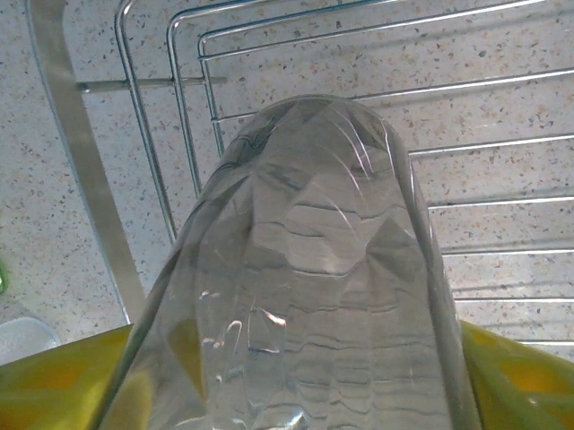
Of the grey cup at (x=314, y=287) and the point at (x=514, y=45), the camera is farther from the point at (x=514, y=45).
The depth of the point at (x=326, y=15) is 0.18 metres.
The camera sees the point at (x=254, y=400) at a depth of 0.07 metres.
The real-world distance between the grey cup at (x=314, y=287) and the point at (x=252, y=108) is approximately 0.15 metres.
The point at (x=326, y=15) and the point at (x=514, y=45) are 0.10 metres apart.
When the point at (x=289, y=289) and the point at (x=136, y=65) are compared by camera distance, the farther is the point at (x=136, y=65).
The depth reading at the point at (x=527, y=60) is 0.18 metres.
